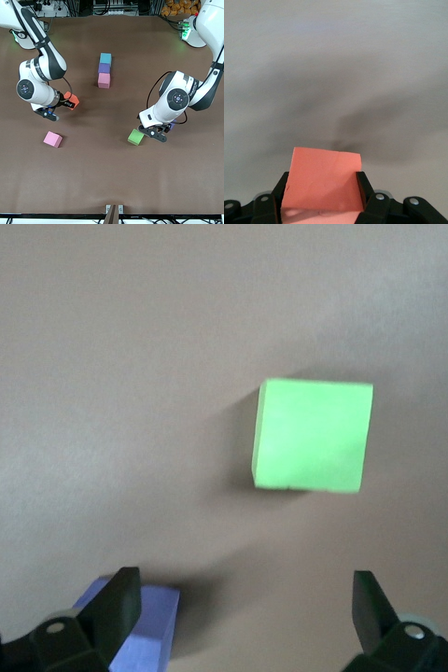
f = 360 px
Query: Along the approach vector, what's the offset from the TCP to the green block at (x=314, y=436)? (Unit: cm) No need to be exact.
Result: 4
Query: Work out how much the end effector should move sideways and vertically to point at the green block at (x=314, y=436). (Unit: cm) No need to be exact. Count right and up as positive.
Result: [3, 7]
